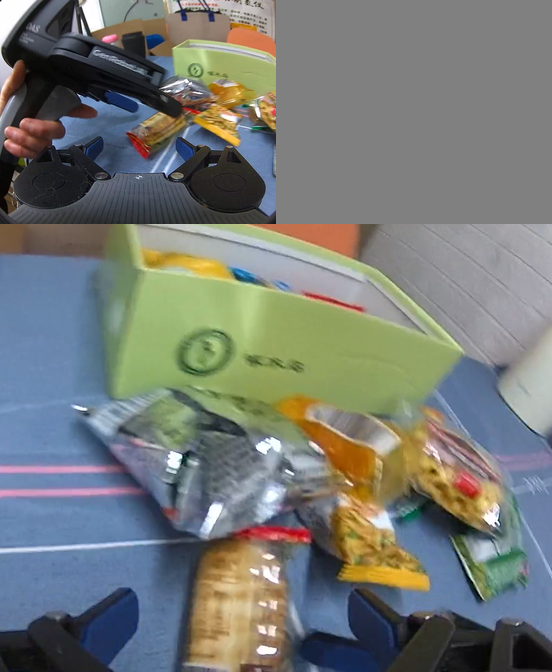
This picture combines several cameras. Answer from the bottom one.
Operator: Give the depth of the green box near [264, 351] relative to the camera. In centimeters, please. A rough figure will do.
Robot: 26 cm.
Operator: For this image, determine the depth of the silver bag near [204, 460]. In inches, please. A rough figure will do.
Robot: 7 in.
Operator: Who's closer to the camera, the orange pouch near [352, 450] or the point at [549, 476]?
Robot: The orange pouch near [352, 450].
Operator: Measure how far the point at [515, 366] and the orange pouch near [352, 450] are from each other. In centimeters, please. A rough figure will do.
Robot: 58 cm.
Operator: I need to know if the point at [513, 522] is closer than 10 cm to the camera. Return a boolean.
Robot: False
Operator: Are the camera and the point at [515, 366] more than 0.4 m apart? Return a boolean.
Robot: True
